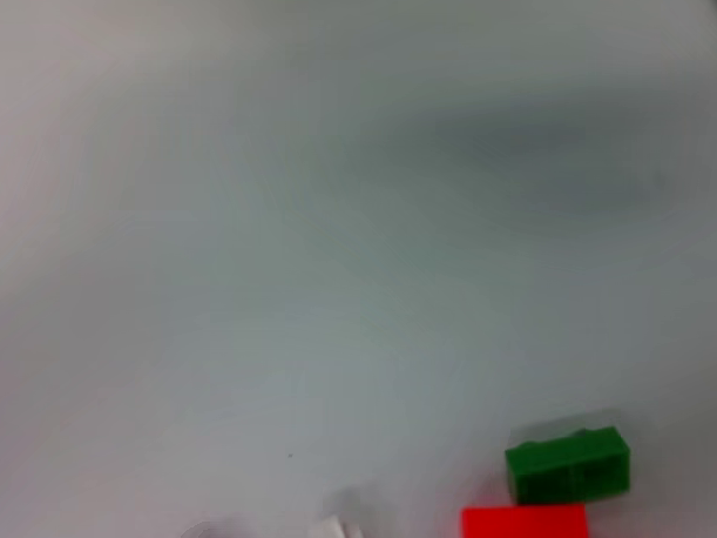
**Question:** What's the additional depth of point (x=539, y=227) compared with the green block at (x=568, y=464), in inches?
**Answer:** 1.8in

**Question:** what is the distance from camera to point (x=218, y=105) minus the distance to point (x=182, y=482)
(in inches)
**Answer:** 2.3in

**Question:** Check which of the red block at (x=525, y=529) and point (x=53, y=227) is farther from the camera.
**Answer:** point (x=53, y=227)

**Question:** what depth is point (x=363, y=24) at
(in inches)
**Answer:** 10.8in

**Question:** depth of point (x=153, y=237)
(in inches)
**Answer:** 9.5in

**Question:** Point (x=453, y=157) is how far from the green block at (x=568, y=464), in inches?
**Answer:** 4.3in

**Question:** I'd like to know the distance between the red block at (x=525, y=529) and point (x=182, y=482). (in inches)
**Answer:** 3.8in

